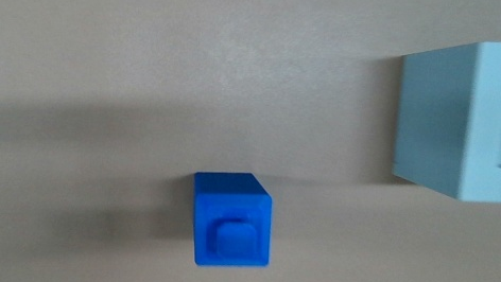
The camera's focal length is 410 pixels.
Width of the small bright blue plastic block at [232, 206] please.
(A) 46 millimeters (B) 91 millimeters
A
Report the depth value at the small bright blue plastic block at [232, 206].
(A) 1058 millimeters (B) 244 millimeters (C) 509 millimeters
B
